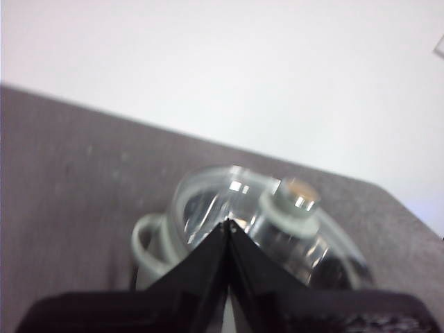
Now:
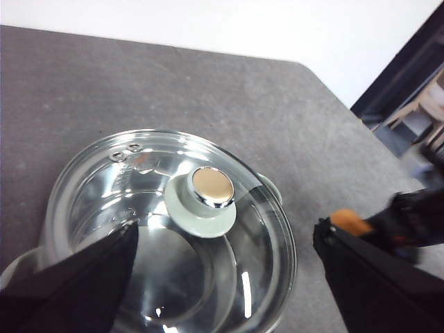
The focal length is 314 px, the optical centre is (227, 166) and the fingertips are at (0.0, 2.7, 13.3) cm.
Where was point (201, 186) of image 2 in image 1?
[293, 191]
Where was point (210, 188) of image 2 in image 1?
[300, 191]
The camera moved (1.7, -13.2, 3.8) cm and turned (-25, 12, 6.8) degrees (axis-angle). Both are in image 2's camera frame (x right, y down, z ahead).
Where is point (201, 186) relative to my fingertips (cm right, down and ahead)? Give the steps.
In image 1: (293, 191)
Lens distortion: small
Corrected for the turn = (293, 191) rotated by (25, -12, -6.8) degrees = (222, 45)
Shift in y = 45 − 186 = -141 px
Pixels from centre = 45 − 166 = -121 px
Depth = (focal length × move down − pixels from centre × move ahead) ÷ shift = (314 × (-13.2) − (-121) × 3.8) ÷ (-141) = (-4144.8 − (-459.8)) ÷ (-141) = -3685 ÷ (-141) = 26.1 cm
Right of the camera = (x − centre x) × depth ÷ focal length = (201 − 227) × 26.1 ÷ 314 = -2.2 cm
Down from the camera = (y − centre y) × depth ÷ focal length = (186 − 166) × 26.1 ÷ 314 = 1.7 cm
Offset = (right, down, depth) − fingertips = (-2.2, 1.7, 26.1) − (0.0, 2.7, 13.3) = (-2.2, -1.0, 12.8) cm
Between the fingers? no
